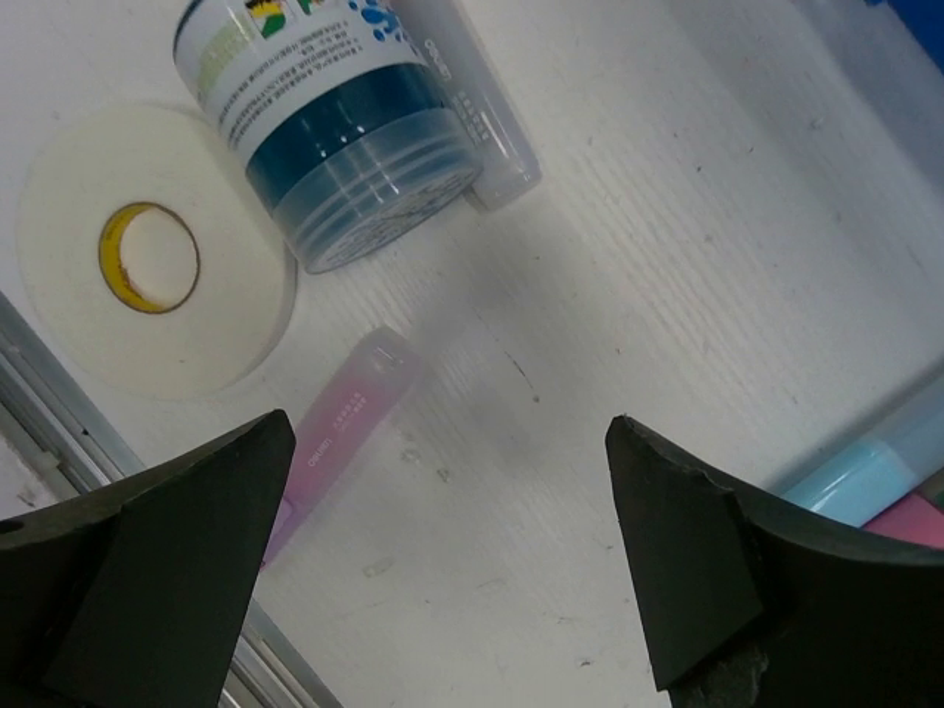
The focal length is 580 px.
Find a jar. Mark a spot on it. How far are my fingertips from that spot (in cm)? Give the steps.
Where the fingertips would meet: pixel (447, 427), depth ≈ 14.9 cm
Jar: pixel (332, 133), depth ≈ 14.6 cm
Forward = object depth - fingertip depth = 14.6 - 14.9 = -0.3 cm
Right of the fingertips ≈ -2.9 cm
Down from the fingertips ≈ -7.5 cm
Distance = √(forward² + right² + down²) = √((-0.3)² + (-2.9)² + (-7.5)²) = 8.0 cm
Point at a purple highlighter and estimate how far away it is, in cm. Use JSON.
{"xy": [339, 421], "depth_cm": 22.6}
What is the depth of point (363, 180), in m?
0.149
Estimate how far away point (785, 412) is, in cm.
20.8
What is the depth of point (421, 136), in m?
0.152
